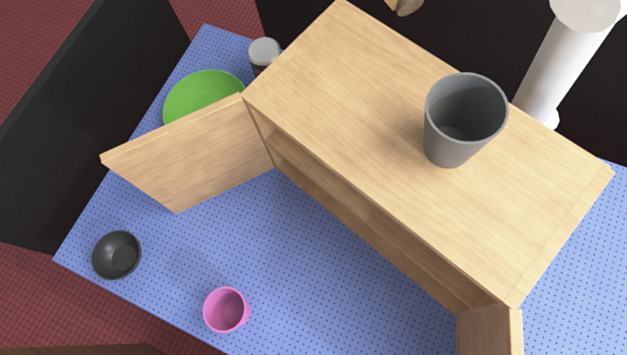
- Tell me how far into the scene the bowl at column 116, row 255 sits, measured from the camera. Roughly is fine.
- 33in.
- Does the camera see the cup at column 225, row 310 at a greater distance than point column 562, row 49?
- Yep.
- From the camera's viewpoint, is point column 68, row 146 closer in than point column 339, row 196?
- Nope.
